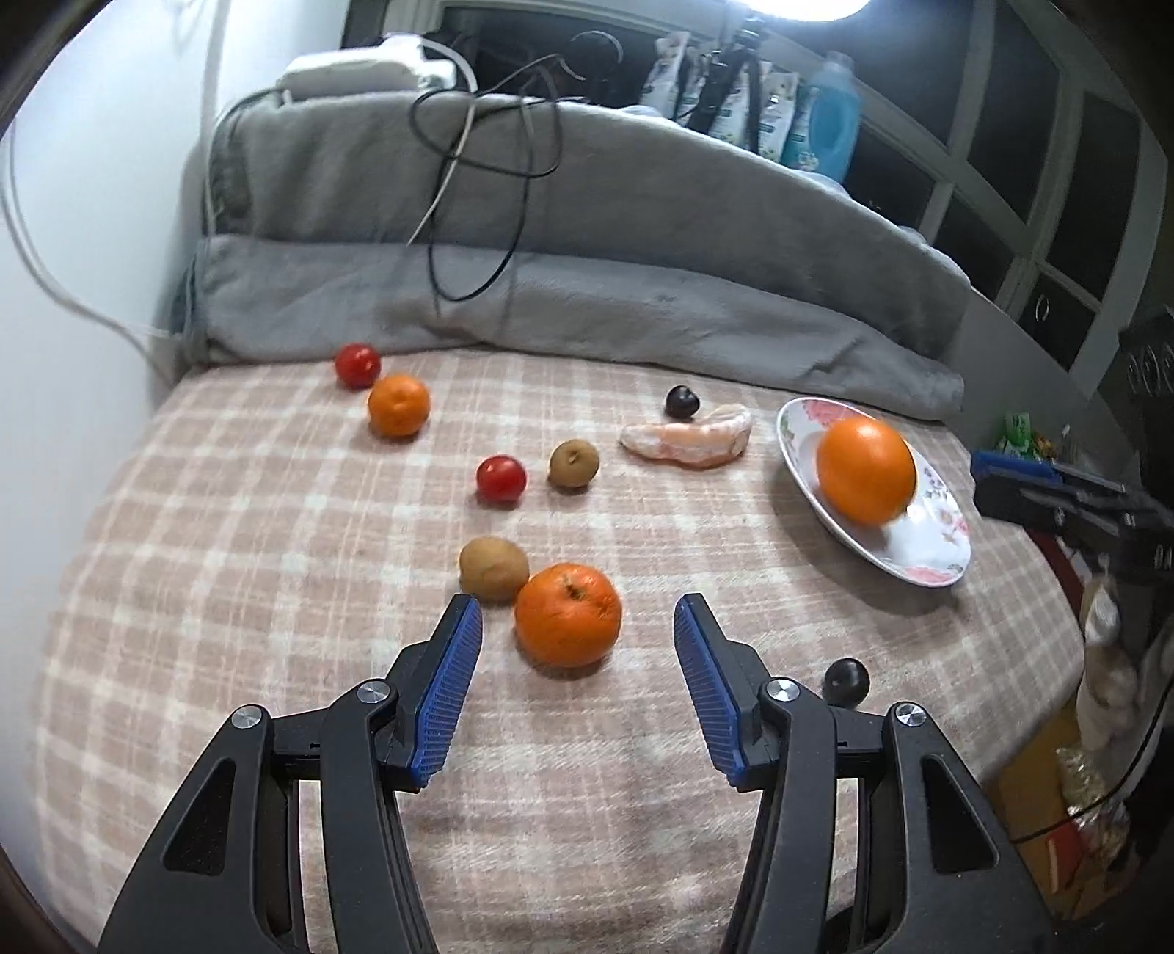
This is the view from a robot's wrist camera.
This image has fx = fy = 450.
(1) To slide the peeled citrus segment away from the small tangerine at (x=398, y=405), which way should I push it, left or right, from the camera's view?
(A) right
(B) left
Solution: (A) right
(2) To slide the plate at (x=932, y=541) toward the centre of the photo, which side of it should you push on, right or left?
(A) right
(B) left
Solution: (A) right
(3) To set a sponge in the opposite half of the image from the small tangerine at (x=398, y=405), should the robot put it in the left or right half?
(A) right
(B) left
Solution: (A) right
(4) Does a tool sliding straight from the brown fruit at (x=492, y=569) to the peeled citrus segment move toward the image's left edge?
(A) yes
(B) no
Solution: (B) no
